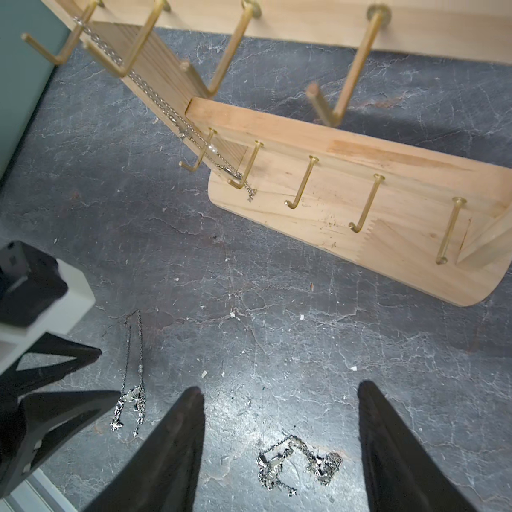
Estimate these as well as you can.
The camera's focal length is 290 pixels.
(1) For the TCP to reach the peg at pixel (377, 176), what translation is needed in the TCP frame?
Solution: Right by 54 mm, up by 50 mm, forward by 97 mm.
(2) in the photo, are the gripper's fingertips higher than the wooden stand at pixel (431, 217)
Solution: No.
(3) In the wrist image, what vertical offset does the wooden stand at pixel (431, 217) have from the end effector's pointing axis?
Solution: Up by 10 mm.
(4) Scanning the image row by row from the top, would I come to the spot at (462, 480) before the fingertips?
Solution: No.
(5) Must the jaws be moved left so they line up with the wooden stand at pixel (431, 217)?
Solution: No.
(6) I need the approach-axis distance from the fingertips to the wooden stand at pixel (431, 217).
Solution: 143 mm.
